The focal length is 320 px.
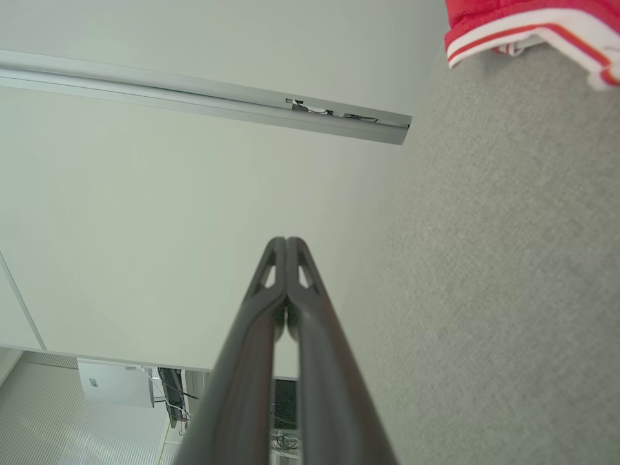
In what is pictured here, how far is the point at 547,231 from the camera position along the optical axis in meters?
0.17

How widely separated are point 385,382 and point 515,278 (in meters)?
0.19

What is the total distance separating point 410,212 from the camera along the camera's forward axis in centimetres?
32.4

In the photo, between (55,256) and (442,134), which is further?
(55,256)

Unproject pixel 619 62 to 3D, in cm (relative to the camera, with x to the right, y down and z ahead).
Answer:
(10.9, -6.0, 11.1)

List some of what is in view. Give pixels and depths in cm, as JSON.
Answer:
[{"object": "garment", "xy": [588, 19], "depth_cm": 13.0}]

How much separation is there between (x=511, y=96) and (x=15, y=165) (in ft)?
3.10

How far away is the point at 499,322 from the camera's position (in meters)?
0.19

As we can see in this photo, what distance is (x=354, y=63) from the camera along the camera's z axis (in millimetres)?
593

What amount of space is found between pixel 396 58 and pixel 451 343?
546mm

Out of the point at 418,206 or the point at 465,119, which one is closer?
the point at 465,119

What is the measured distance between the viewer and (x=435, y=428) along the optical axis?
9.16 inches

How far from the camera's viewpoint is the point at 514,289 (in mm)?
181

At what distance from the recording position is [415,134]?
1.196 feet

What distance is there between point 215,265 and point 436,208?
73.6 centimetres

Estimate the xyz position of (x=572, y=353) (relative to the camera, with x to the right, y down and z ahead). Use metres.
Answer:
(0.118, 0.055, 0.146)

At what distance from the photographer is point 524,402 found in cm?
16.6

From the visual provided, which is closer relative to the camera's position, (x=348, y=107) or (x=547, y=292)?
(x=547, y=292)
